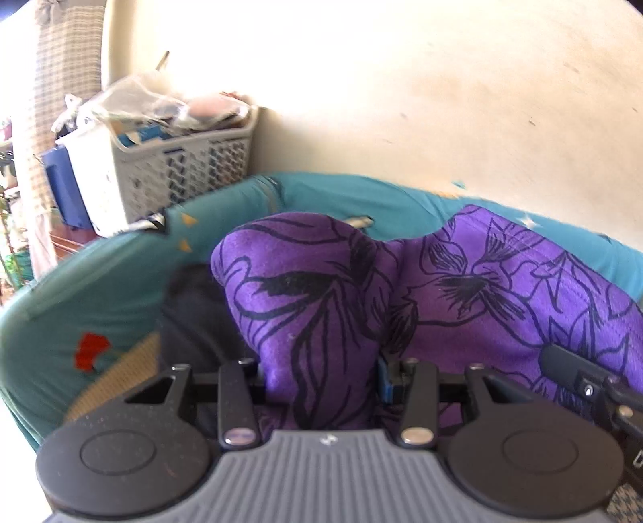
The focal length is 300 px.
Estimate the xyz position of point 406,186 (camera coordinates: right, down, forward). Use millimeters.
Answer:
(164, -192, 601)

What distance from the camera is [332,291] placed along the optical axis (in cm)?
12.1

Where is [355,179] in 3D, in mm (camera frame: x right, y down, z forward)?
(53, -196, 580)

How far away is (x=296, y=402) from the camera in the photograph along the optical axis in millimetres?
96

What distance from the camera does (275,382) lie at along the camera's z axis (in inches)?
3.87

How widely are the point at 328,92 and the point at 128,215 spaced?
18.80 inches

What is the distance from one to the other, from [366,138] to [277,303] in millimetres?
575

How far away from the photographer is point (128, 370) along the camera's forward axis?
31.0 cm

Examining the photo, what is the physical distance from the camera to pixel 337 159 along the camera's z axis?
0.635 meters

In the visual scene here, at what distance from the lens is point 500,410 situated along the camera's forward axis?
0.062 m

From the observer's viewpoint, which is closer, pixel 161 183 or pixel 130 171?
pixel 130 171

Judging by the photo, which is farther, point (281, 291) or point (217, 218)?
point (217, 218)

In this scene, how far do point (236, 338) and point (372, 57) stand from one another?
58.9cm

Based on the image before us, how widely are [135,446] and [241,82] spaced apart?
0.810 meters

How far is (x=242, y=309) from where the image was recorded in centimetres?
11.4

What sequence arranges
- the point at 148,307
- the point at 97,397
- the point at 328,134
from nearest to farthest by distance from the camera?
the point at 97,397 < the point at 148,307 < the point at 328,134

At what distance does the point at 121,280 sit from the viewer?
1.009 ft

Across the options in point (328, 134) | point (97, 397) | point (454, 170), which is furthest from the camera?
point (328, 134)

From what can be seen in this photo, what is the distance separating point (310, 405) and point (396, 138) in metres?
0.590

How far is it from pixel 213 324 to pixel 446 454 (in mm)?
273

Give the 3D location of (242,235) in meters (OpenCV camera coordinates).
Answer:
(-0.038, -0.018, 0.126)

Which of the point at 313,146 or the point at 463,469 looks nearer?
the point at 463,469

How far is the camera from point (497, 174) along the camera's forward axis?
51.0 cm
